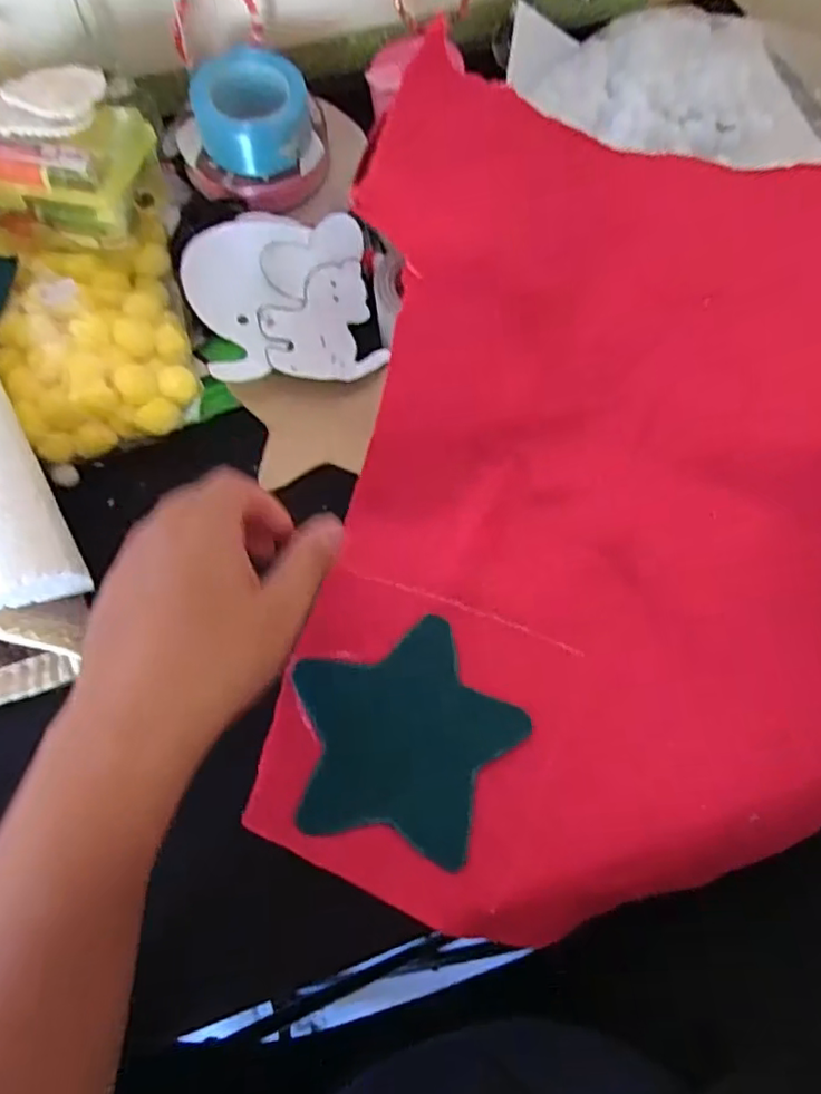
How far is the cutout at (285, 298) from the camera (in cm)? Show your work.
Edge pixels: (182, 291), (370, 293)
Actual size ≈ 11.4 cm
Size in the image = √((370 − 182)² + (293 − 291)²) = 188 px
Focal length ≈ 660 px
Distance = focal length × actual size ÷ size in the image = 660 × 11.4 ÷ 188 = 40.0 cm
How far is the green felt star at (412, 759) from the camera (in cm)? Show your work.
Edge pixels: (439, 617), (439, 869)
Actual size ≈ 12.6 cm
Size in the image = 869 − 617 = 252 px
Distance = focal length × actual size ÷ size in the image = 660 × 12.6 ÷ 252 = 33.0 cm
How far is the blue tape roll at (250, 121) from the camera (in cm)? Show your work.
Edge pixels: (249, 46), (249, 180)
Actual size ≈ 8.4 cm
Size in the image = 180 − 46 = 134 px
Distance = focal length × actual size ÷ size in the image = 660 × 8.4 ÷ 134 = 41.4 cm
